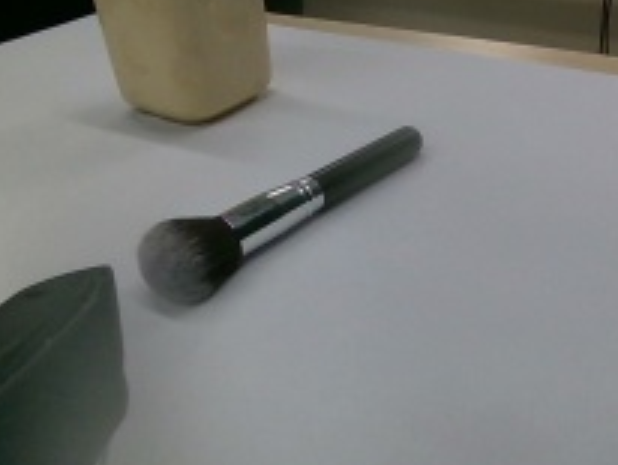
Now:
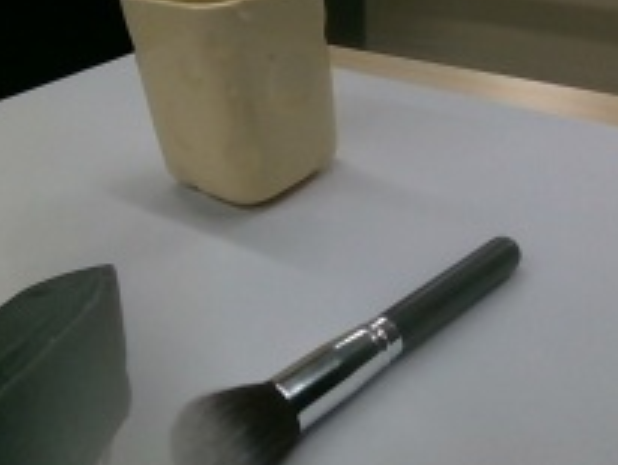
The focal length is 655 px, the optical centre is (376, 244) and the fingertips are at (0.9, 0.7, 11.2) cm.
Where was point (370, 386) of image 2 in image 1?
[298, 229]
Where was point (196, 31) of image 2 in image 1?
out of view
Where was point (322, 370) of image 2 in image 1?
[259, 211]
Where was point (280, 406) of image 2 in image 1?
[226, 231]
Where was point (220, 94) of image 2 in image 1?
[167, 18]
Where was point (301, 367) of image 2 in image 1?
[242, 207]
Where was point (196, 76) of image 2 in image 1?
[146, 2]
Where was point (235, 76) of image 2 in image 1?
[180, 2]
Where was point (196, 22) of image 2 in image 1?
out of view
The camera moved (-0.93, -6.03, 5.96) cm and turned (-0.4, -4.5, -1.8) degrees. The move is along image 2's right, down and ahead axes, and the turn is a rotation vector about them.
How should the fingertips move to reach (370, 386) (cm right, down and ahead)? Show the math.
In image 1: (298, 229)
Lens distortion: small
With the camera's turn undone = (298, 229) rotated by (0.4, 4.5, 1.8) degrees = (350, 223)
Shift in y = 223 - 386 = -163 px
Pixels from centre = 223 - 244 = -21 px
Depth = (focal length * move down - pixels from centre * move ahead) / shift = (655 * (-6.03) - (-21) * 5.96) / (-163) = (-3949.65 - (-125.16)) / (-163) = -3824.49 / (-163) = 23.5 cm
Right of the camera = (x - centre x) * depth / focal length = (370 - 376) * 23.5 / 655 = -0.2 cm
Down from the camera = (y - centre y) * depth / focal length = (386 - 244) * 23.5 / 655 = 5.1 cm
From the fingertips = (right, down, depth) - fingertips = (-0.2, 5.1, 23.5) - (0.9, 0.7, 11.2) = (-1.1, 4.4, 12.3) cm
Between the fingers? no
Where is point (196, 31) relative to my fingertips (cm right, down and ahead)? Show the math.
In image 1: out of view, so can't triangulate
Depth by eye: about 29.4 cm
Right of the camera = (x - centre x) * depth / focal length = (196 - 376) * 29.4 / 655 = -8.1 cm
Down from the camera = (y - centre y) * depth / focal length = (31 - 244) * 29.4 / 655 = -9.6 cm
From the fingertips = (right, down, depth) - fingertips = (-8.1, -9.6, 29.4) - (0.9, 0.7, 11.2) = (-9.0, -10.3, 18.2) cm
Between the fingers? no
